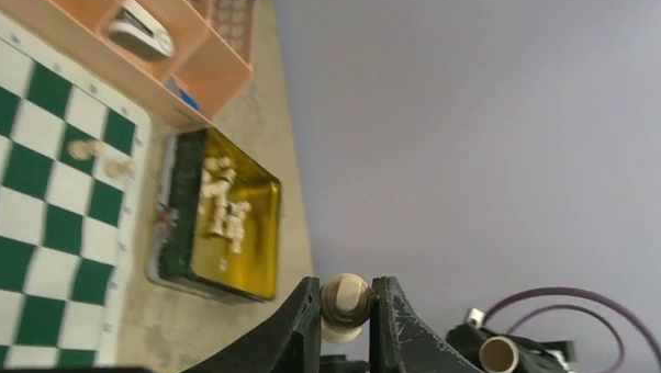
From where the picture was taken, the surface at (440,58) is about 804 mm away.
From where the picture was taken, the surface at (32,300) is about 373 mm away.
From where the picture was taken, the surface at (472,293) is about 807 mm away.
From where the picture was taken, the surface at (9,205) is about 371 mm away.
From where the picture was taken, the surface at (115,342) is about 435 mm away.
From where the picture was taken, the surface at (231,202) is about 639 mm away.
